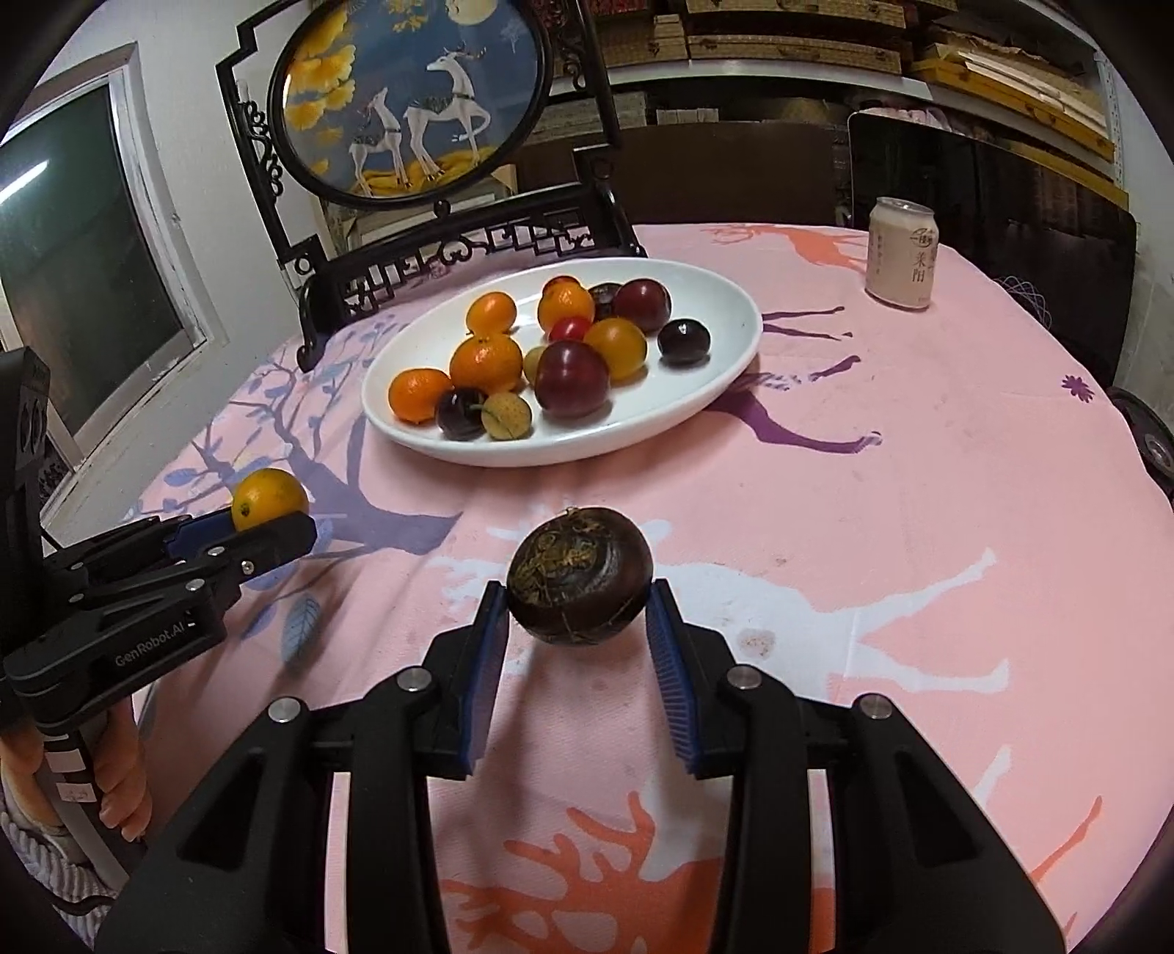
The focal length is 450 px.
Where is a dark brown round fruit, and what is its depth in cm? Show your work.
Location: (579, 577)
Edge pixels: (513, 614), (646, 543)
Span in the image = √((646 - 513)² + (614 - 543)²) = 151 px
Physical span ≈ 4.0 cm
Distance = focal length × physical span / span in the image = 450 × 4.0 / 151 = 11.9 cm
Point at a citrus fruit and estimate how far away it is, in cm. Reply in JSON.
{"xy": [268, 497], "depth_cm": 15.1}
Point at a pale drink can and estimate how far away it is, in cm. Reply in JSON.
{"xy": [902, 253], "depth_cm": 26.0}
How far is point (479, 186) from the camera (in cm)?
102.2
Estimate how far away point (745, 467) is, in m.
0.202
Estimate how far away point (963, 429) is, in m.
0.183
